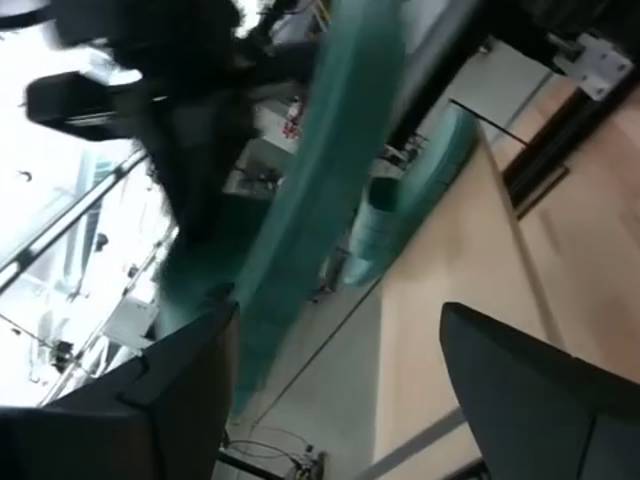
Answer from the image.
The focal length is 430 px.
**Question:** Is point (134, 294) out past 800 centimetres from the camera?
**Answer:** no

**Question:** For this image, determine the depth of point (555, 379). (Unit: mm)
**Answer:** Along the camera's viewing axis, point (555, 379) is 68 millimetres out.

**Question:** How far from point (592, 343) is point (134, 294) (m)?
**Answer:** Between point (134, 294) and point (592, 343), the distance is 5.480 metres.

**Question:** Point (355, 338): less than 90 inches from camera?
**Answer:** no

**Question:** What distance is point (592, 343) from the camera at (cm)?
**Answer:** From the viewpoint of this photo, point (592, 343) is 41.3 centimetres away.

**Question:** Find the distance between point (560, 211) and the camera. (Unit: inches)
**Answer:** Point (560, 211) is at a depth of 21.4 inches.

